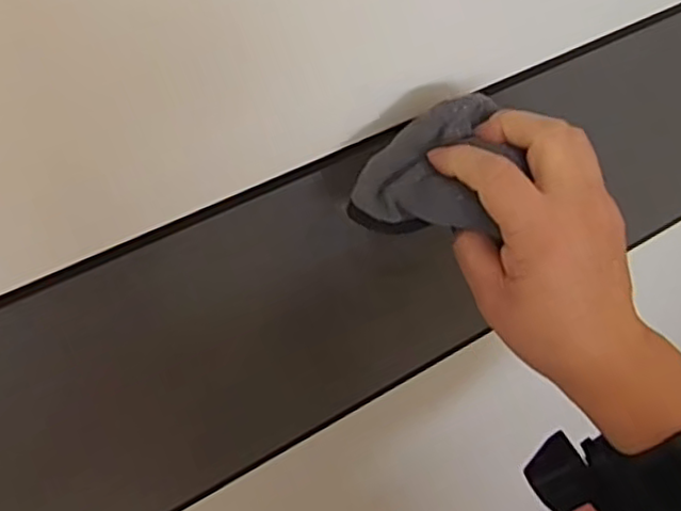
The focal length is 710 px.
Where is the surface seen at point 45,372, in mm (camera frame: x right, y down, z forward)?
(-253, 99, 704)

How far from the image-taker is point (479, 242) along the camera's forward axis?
336 mm

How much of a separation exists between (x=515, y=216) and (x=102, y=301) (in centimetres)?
52.5

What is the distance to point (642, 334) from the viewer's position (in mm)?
330

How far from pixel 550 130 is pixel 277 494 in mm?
915

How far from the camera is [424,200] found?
1.108 ft

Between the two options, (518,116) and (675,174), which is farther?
(675,174)

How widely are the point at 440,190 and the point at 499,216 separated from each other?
0.106ft

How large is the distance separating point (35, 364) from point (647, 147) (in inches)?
23.99

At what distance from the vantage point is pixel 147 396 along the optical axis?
75.4 cm

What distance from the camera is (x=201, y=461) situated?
2.529 ft

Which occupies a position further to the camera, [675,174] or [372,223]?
[675,174]

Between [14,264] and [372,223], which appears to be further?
[14,264]

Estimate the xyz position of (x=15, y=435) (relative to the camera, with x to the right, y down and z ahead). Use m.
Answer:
(-0.265, 0.147, 0.680)

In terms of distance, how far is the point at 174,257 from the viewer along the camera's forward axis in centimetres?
77.4

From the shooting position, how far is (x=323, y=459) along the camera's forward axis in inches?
44.32

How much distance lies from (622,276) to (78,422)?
547 millimetres

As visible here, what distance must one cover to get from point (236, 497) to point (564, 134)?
3.005 ft

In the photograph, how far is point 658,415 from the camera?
31.1cm

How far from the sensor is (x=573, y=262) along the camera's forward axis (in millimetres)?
307

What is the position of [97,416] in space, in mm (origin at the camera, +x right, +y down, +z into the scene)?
(-215, 143, 727)
